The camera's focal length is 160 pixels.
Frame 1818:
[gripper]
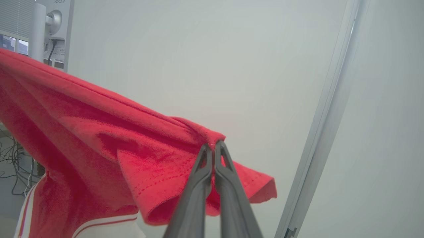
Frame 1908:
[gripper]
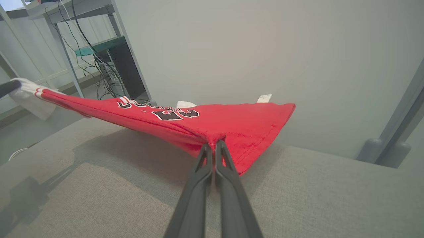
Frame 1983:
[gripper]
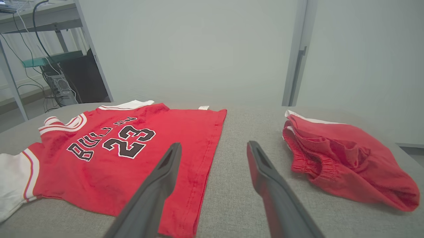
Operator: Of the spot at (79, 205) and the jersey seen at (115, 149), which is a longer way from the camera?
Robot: The jersey seen at (115, 149).
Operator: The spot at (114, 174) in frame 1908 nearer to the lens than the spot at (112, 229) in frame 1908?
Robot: No.
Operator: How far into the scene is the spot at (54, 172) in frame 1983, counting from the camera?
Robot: Approx. 10.7 inches.
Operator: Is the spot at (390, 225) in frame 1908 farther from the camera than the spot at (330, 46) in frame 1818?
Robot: No.
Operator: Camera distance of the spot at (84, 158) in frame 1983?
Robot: Approx. 11.6 inches.
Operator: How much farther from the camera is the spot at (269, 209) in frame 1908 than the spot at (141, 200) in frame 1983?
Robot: 5.5 inches.
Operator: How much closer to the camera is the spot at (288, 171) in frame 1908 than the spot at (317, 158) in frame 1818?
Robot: 3.4 inches.
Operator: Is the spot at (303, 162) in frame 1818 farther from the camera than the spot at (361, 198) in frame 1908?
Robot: Yes.
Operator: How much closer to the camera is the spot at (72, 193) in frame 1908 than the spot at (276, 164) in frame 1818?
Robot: 3.9 inches.
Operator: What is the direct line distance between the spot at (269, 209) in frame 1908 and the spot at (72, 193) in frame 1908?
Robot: Approx. 12.7 inches.
